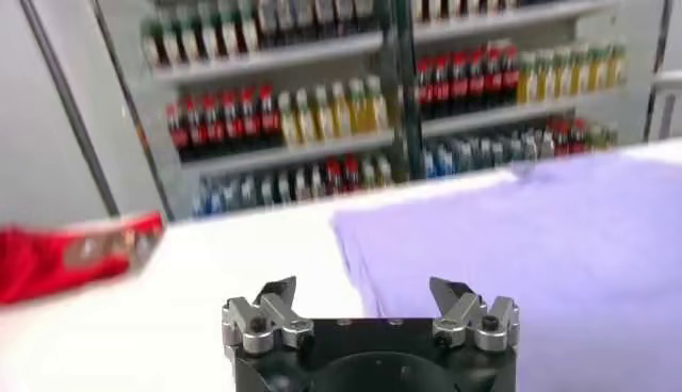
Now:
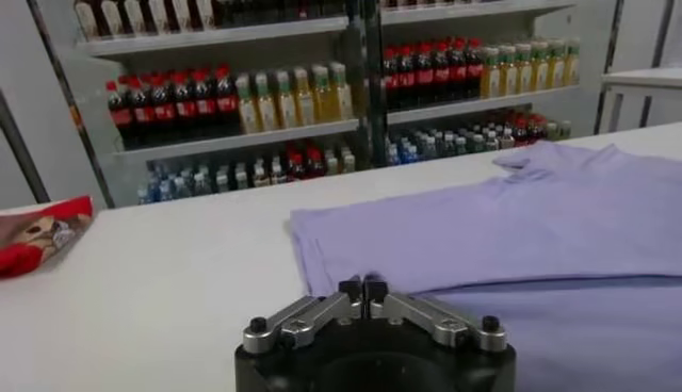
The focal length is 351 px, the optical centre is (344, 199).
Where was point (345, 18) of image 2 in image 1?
[379, 36]
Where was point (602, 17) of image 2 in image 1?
[650, 15]
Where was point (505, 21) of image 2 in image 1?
[544, 25]
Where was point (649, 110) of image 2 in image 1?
out of view
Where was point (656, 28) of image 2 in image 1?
out of view
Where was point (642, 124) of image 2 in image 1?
out of view
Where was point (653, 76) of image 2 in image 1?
out of view
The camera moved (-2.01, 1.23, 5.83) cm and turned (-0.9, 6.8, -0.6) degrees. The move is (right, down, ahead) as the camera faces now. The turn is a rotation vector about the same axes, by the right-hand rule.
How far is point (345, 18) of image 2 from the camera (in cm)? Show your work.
Match in image 1: (379, 36)
Lens distortion: small
With the camera's turn undone = (379, 36) rotated by (0.9, -6.8, 0.6) degrees = (339, 30)
Shift in y = 30 - 18 = 12 px
Pixels from centre = 30 - 199 = -169 px
Depth = (focal length · move down - pixels from centre · move ahead) / shift = (351 · 1.23 - (-169) · 5.83) / 12 = (431.73 - (-985.27)) / 12 = 1417 / 12 = 118.1 cm
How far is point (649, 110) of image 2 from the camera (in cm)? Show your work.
Match in image 1: out of view, so can't triangulate
Estimated depth ≈ 236.2 cm
